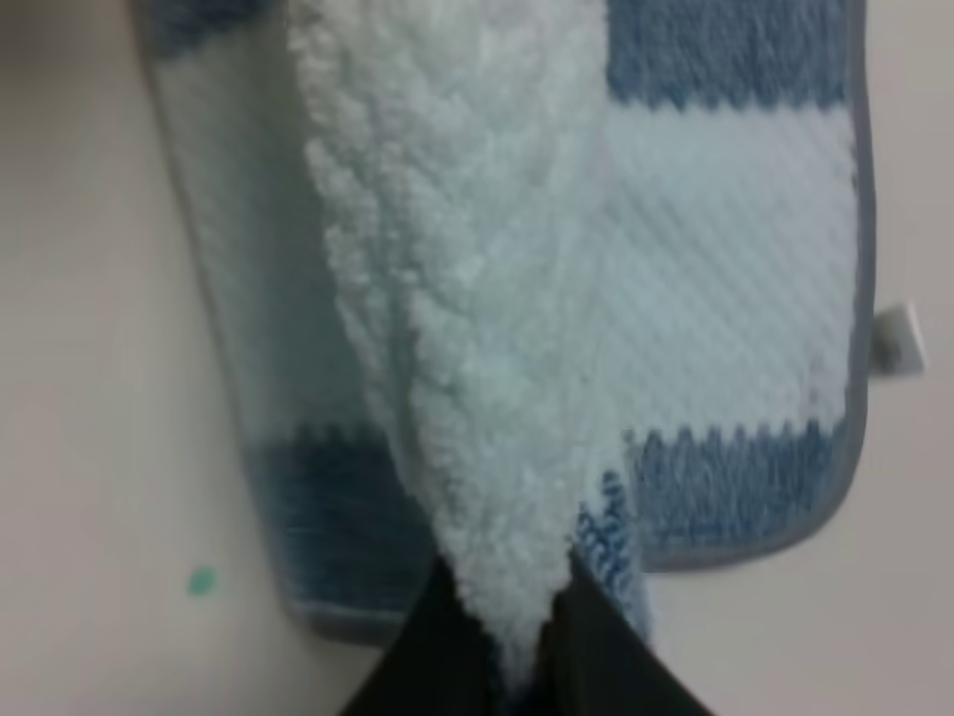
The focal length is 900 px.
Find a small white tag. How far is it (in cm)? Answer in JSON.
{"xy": [901, 336], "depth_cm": 24.6}
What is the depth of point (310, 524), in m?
0.239
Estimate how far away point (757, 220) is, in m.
0.242
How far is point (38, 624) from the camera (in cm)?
23.6
